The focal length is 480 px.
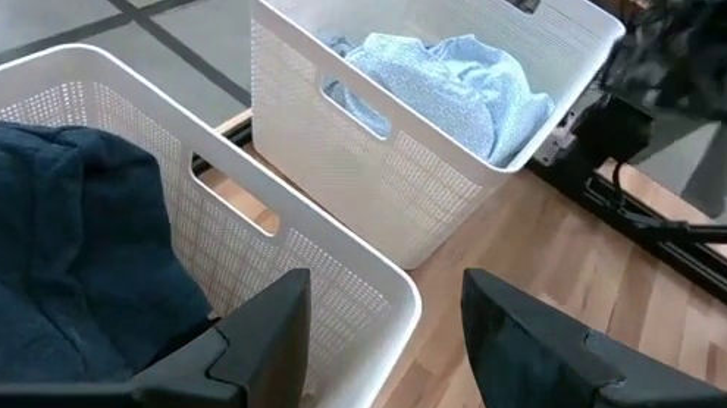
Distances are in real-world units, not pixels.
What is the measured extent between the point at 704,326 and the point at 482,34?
52.4 centimetres

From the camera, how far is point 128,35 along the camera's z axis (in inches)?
77.45

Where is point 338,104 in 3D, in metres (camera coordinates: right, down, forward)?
(-0.026, -0.102, 0.490)

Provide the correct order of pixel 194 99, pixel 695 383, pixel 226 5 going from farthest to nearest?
pixel 226 5 → pixel 194 99 → pixel 695 383

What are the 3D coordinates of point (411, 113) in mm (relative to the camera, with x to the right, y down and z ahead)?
(39, -74, 394)

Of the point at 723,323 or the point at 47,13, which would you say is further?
the point at 47,13

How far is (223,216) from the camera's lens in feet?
1.04

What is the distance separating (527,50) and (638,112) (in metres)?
0.18

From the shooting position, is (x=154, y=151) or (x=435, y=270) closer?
(x=154, y=151)

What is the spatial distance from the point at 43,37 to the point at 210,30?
669mm

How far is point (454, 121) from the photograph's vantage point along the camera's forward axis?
473 mm

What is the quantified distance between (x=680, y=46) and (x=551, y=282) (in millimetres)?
310

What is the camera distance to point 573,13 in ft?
2.16

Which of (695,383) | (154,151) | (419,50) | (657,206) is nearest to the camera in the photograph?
(695,383)

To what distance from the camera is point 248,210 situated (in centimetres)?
53.9

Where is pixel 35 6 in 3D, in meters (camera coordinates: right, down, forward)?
(-1.351, -0.814, 1.906)

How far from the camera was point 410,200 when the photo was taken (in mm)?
468

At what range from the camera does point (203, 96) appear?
1878 millimetres

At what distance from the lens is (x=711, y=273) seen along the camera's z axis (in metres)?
0.72

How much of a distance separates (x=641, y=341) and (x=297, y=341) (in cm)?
65.8

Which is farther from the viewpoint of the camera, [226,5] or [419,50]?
[226,5]

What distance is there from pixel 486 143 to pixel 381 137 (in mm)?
111

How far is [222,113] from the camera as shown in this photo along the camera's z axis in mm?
1854
